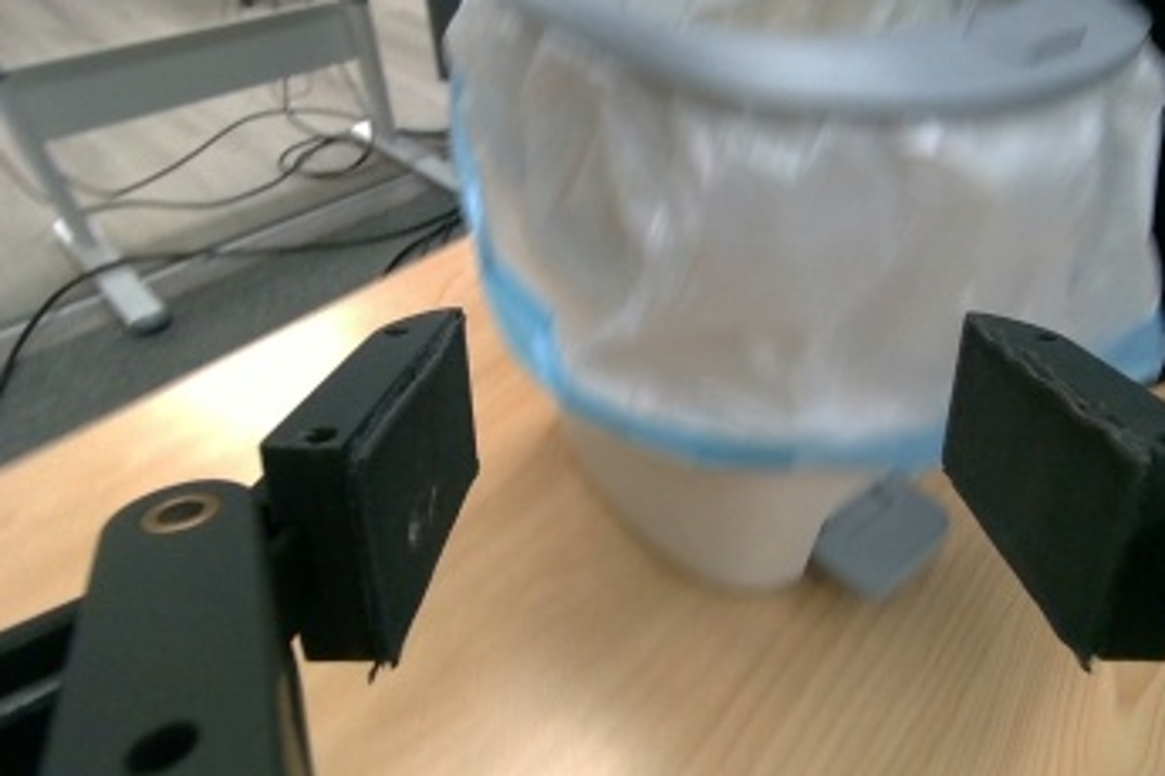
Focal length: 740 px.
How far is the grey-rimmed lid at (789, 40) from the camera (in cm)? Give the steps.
Real size ~ 16.7 cm
Edge pixels: (582, 39), (1142, 43)
Size in the image = sqrt((1142 - 582)**2 + (43 - 39)**2) = 560 px
Depth = focal length * real size / size in the image = 740 * 16.7 / 560 = 22.1 cm
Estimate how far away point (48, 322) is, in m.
1.399
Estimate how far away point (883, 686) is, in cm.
31.8
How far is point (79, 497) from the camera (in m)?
0.375
